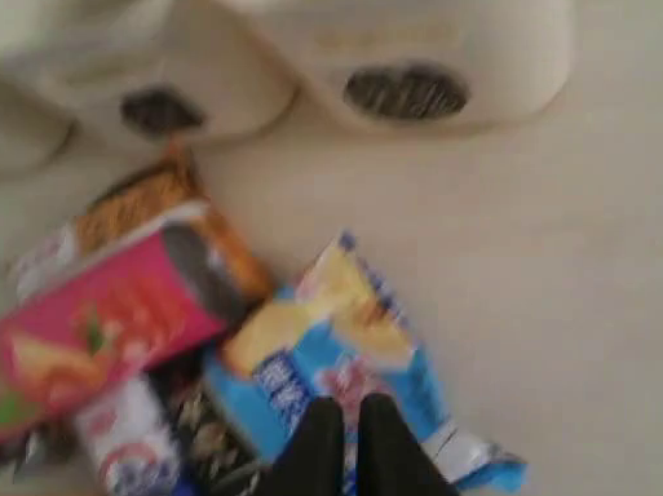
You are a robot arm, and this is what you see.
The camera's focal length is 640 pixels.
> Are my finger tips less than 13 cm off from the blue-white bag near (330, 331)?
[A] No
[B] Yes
A
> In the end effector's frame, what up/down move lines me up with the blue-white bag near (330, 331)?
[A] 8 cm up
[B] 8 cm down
B
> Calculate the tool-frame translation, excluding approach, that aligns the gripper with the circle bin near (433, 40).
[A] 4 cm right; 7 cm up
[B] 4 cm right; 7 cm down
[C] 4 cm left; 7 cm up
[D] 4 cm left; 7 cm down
A
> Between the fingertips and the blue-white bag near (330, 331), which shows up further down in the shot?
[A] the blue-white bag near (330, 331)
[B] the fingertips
B
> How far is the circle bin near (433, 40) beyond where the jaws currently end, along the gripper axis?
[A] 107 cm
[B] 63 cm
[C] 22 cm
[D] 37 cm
C
